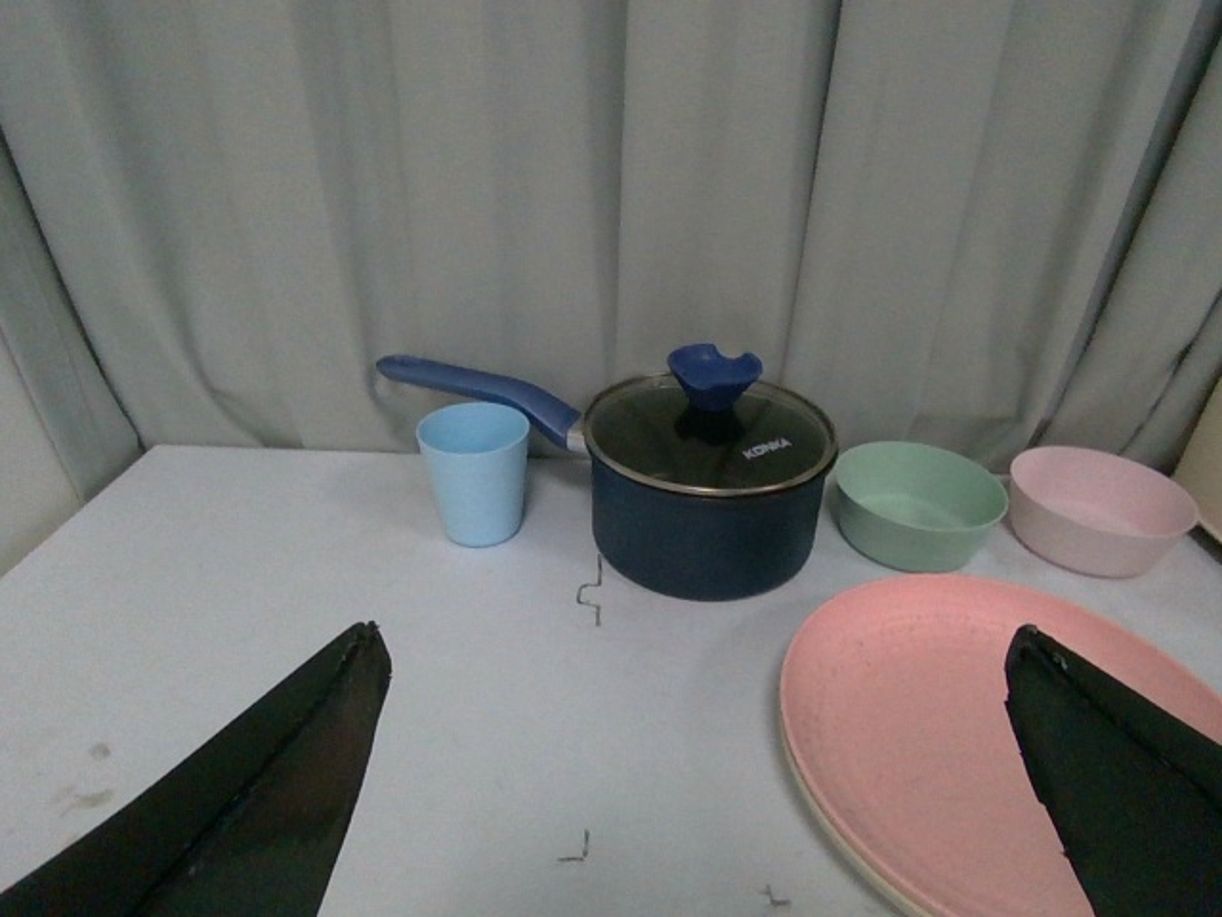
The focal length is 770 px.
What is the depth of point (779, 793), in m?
0.371
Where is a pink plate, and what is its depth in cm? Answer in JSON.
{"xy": [902, 744], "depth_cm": 38.8}
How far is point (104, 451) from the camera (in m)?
0.606
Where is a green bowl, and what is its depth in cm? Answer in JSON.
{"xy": [919, 507], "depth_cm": 58.9}
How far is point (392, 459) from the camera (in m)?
0.645
